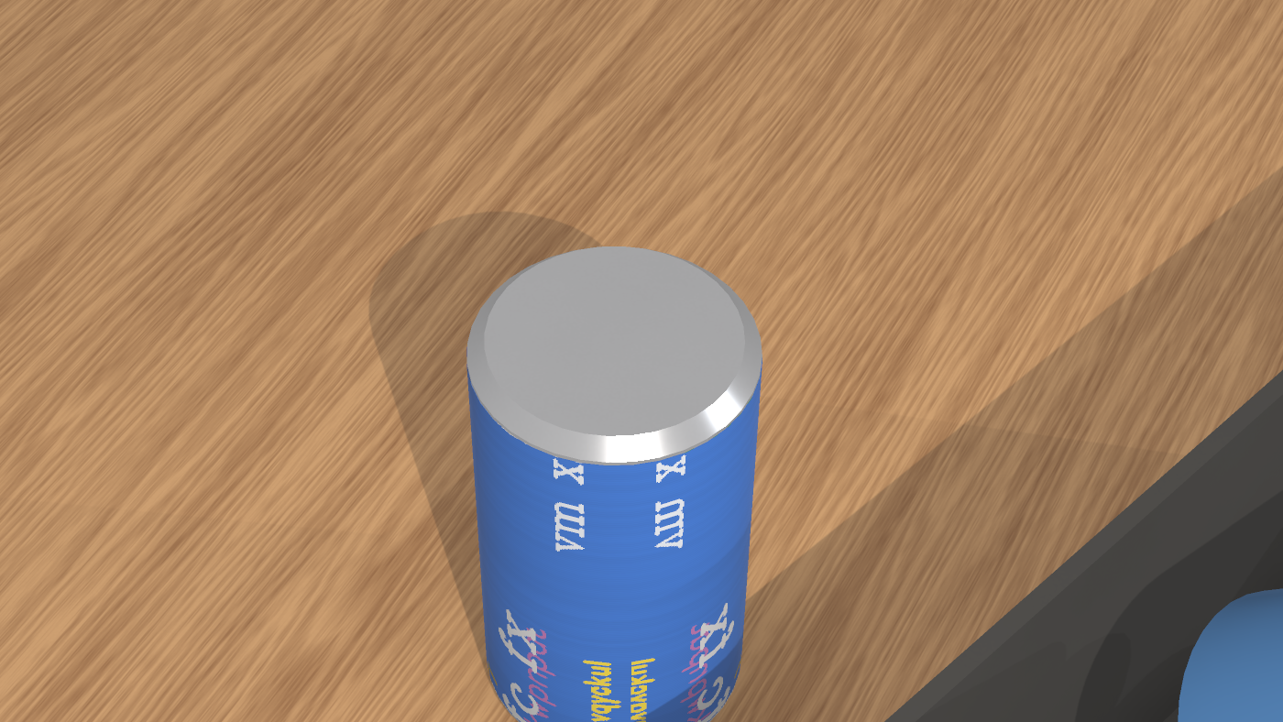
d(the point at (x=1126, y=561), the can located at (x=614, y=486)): 4.3 in
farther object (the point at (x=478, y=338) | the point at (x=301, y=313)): the point at (x=301, y=313)
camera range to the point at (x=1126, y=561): 19.5 in
